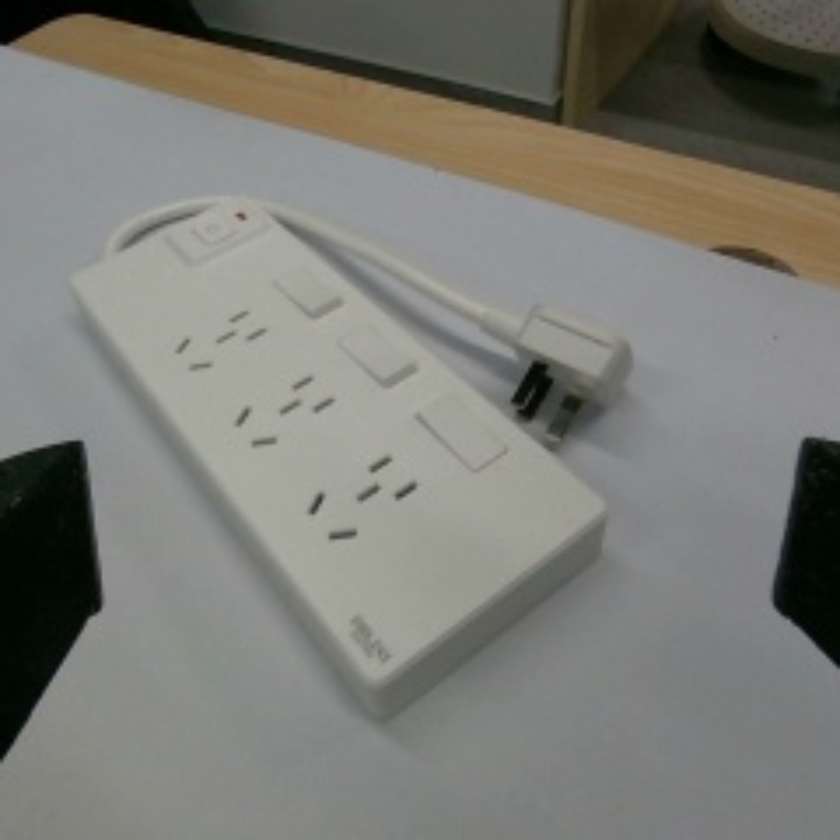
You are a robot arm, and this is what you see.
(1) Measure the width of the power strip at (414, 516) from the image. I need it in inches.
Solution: approximately 3.4 in
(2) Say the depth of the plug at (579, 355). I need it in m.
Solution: approximately 0.244 m
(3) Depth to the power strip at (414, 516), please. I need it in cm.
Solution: approximately 21.9 cm
